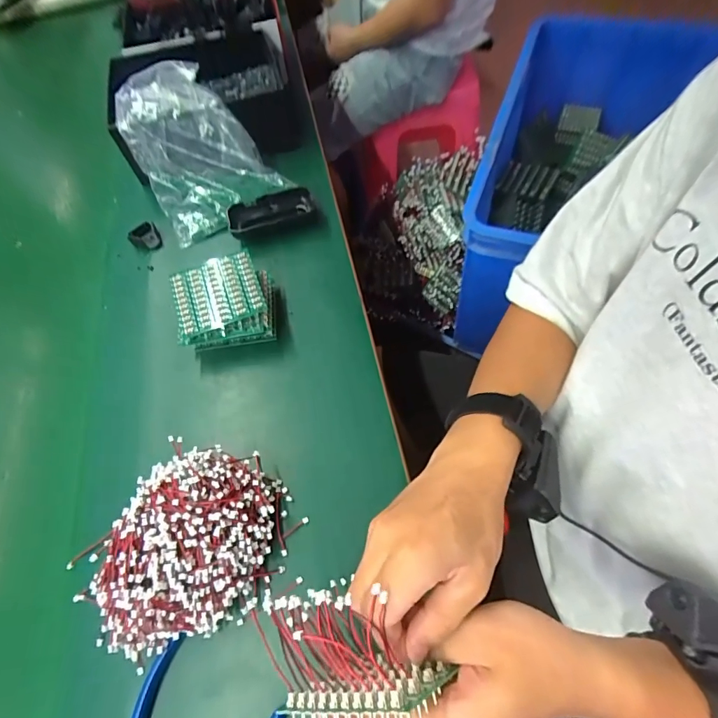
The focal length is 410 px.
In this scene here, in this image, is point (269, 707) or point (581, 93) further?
point (581, 93)

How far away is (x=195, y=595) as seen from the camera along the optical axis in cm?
30.3

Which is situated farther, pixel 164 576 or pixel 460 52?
pixel 460 52

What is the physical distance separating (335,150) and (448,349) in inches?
24.96

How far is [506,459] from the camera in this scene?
26.7cm

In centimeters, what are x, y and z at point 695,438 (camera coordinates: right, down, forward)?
(20.1, 4.7, 24.5)

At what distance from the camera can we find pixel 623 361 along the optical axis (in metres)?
0.289

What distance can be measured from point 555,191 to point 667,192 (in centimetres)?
66.9

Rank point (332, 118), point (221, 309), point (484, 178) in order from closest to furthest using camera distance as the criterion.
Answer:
point (221, 309) → point (484, 178) → point (332, 118)

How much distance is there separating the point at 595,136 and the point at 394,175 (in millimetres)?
581

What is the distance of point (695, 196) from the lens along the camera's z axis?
0.746 feet

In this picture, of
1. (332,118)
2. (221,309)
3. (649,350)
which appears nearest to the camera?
(649,350)

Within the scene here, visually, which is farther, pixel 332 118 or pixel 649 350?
pixel 332 118

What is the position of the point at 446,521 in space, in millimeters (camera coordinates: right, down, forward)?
(50, 92, 233)

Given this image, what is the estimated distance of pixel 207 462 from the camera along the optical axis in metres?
0.341

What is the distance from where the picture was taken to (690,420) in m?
0.244

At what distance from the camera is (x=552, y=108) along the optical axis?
2.852 feet

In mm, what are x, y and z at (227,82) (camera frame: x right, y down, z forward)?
(-198, -415, 617)

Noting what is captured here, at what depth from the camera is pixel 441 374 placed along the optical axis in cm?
62.2

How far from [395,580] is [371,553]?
2.5 cm

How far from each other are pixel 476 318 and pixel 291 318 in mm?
439

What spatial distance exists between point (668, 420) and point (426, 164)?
2.772 ft

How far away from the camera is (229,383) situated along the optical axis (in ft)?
1.396
